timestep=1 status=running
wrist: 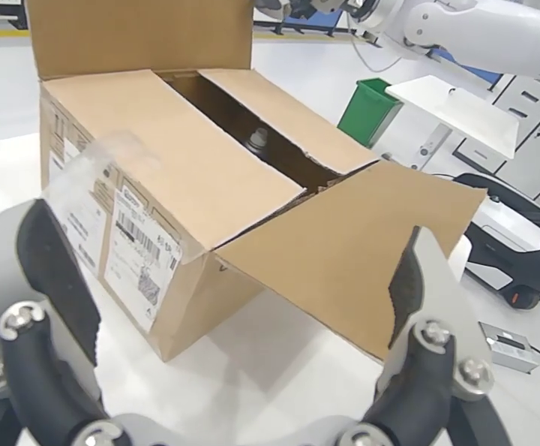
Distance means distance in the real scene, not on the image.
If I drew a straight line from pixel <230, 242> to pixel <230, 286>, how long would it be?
Approx. 0.10m
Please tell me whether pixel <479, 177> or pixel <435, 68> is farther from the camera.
Pixel <435, 68>
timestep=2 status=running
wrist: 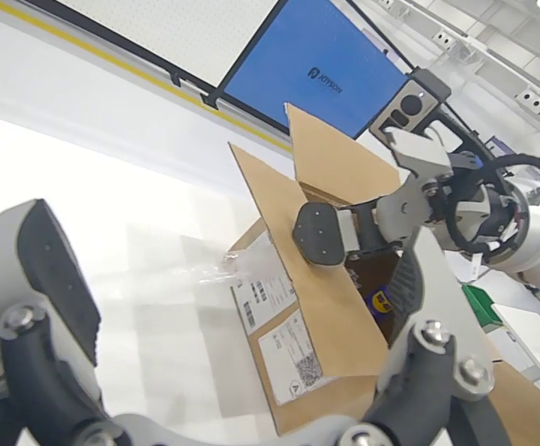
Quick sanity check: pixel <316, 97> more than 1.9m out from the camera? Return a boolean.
True
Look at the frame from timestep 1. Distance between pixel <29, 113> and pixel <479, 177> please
Approx. 2.26m
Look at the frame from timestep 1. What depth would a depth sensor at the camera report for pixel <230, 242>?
Approx. 0.25m
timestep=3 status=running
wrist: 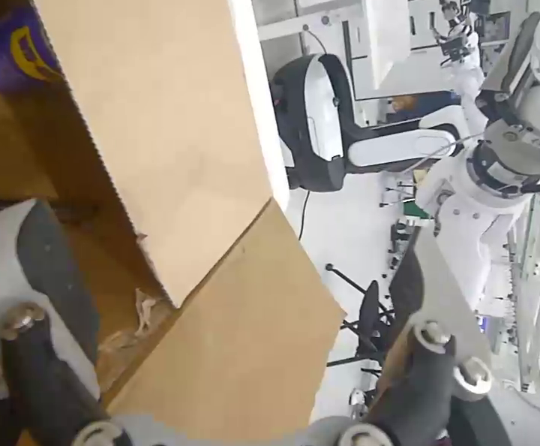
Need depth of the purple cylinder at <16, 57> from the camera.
Approx. 0.18m
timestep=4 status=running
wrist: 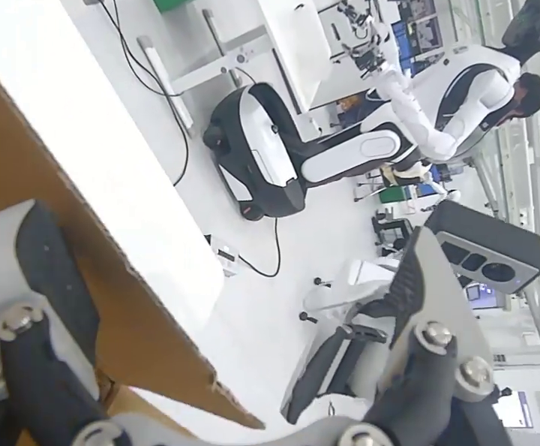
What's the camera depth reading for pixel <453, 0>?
Approx. 6.69m
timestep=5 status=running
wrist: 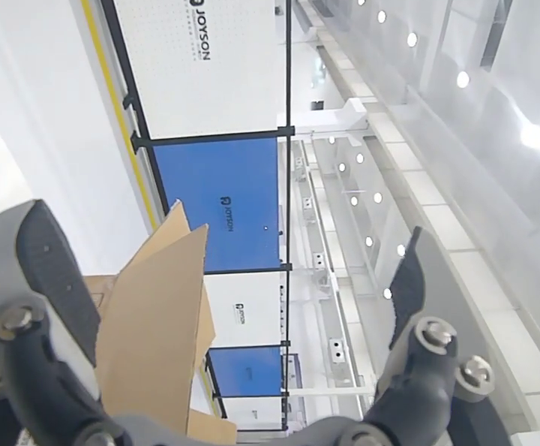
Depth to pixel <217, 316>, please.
Approx. 4.06m
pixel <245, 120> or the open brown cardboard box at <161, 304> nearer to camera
The open brown cardboard box at <161, 304>
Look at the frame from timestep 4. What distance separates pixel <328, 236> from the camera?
Approx. 3.30m
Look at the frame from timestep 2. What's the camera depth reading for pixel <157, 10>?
Approx. 2.07m
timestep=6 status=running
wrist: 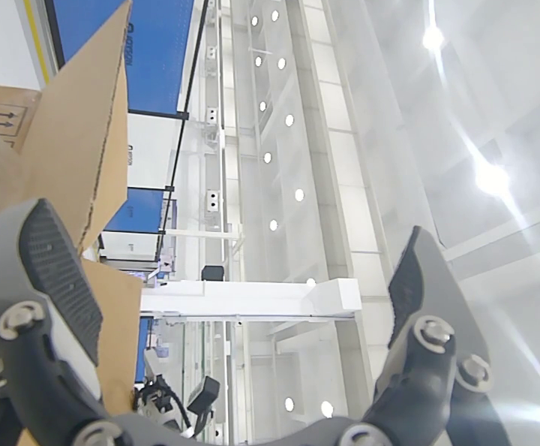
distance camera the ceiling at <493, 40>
Approx. 4.42m
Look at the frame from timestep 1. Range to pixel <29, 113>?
Approx. 1.49m
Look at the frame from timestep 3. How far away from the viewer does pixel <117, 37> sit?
Approx. 0.13m
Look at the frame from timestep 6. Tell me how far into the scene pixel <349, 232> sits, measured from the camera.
Approx. 5.97m
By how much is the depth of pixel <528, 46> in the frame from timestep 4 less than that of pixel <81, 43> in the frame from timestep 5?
0.44m
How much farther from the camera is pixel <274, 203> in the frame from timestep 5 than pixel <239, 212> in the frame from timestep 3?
2.76m
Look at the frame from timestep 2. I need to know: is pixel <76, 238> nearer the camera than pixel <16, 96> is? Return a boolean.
True
